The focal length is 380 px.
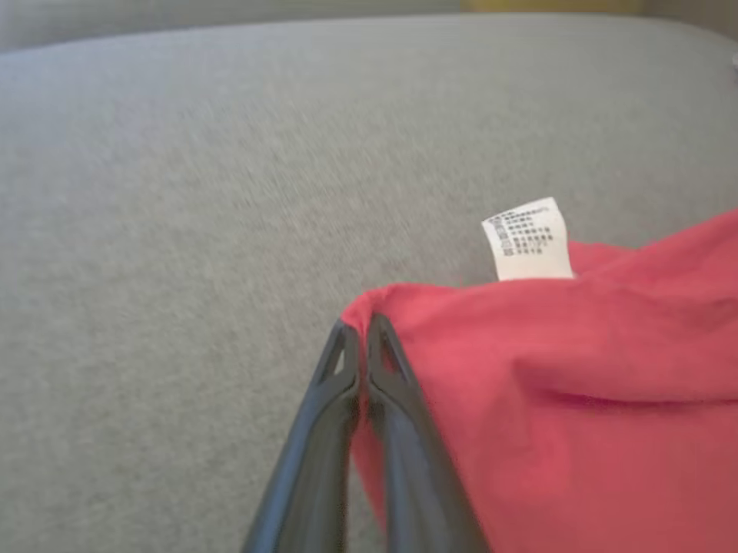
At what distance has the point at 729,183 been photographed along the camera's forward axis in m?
0.224

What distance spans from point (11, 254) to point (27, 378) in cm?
5.0

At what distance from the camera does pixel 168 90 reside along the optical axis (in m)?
0.193

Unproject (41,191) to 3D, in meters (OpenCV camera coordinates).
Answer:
(-0.131, -0.034, 0.144)

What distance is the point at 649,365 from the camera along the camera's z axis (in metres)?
0.119

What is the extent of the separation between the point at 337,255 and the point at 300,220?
2.3 cm

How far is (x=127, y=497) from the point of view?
0.310ft

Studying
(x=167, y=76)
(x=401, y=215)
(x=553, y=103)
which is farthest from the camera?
(x=553, y=103)

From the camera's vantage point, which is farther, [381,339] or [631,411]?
[631,411]

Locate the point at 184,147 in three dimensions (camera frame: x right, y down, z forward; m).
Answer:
(-0.083, -0.058, 0.169)

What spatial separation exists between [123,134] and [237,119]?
0.169ft

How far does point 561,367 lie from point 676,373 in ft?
0.135

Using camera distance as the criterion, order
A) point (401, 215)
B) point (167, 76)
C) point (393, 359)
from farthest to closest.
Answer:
point (167, 76), point (401, 215), point (393, 359)

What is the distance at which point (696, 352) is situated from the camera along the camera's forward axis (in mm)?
125

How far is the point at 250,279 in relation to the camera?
13.5 centimetres

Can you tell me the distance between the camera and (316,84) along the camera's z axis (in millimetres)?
213

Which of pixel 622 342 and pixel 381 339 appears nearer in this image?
pixel 381 339

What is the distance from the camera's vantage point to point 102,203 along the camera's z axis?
14.4 centimetres

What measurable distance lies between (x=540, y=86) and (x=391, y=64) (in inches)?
3.85

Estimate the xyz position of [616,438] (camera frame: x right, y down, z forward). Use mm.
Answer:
(76, 50, 113)

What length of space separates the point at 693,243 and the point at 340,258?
0.453 ft

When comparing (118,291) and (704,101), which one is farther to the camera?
(704,101)

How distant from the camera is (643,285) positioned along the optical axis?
13.8 cm
